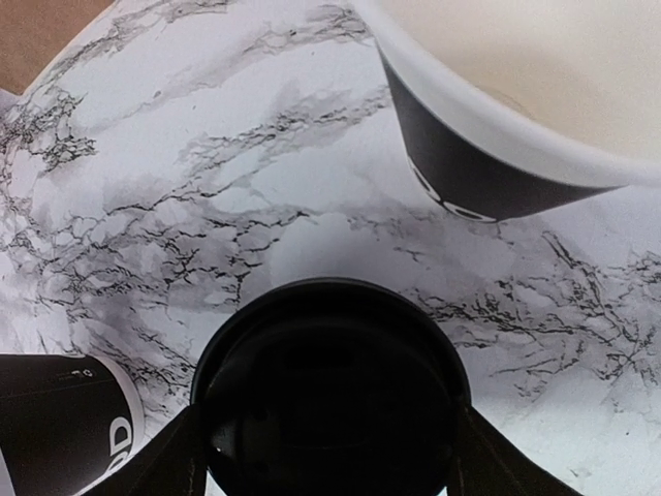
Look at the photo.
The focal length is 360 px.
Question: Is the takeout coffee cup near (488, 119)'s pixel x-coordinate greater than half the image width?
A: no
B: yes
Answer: B

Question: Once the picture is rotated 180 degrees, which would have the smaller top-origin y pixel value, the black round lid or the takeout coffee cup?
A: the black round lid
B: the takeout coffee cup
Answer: A

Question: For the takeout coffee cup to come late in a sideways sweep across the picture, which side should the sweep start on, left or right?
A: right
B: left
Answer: B

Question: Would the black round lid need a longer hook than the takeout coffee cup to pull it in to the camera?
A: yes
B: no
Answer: A

